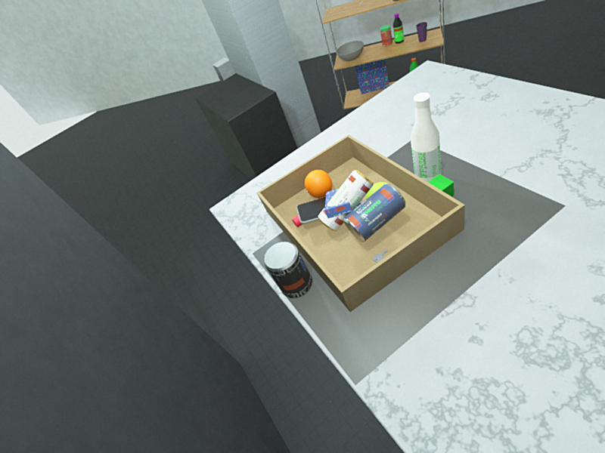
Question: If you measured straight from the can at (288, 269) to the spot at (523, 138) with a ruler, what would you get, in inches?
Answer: 26.2 in.

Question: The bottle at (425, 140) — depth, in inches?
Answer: 30.4 in.

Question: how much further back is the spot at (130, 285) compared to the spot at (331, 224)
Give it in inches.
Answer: 4.6 in.

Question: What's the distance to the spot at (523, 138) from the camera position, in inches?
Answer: 35.0 in.

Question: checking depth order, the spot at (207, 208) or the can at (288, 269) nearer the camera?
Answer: The can at (288, 269).

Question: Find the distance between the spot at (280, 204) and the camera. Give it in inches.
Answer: 39.4 in.

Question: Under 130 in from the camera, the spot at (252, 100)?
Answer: Yes.

